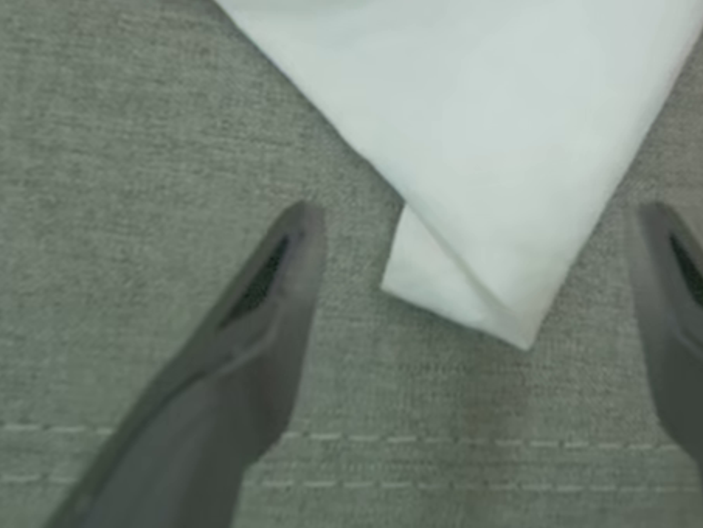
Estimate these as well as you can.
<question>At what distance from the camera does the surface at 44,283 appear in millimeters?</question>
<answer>Roughly 130 mm from the viewpoint.</answer>
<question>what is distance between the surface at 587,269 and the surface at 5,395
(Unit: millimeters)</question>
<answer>They're about 99 mm apart.</answer>
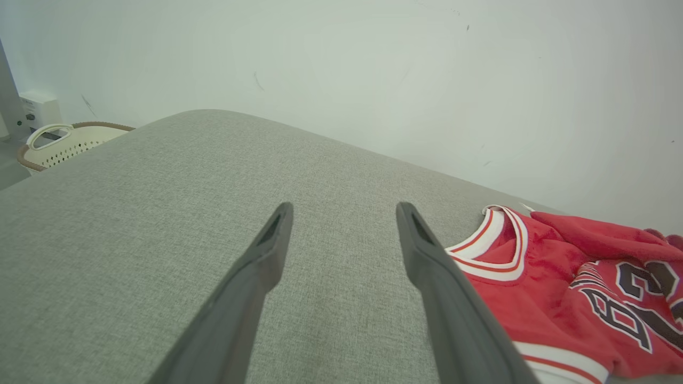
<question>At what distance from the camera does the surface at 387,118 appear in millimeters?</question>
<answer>Roughly 568 mm from the viewpoint.</answer>
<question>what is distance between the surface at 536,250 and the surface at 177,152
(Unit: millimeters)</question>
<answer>They're about 402 mm apart.</answer>
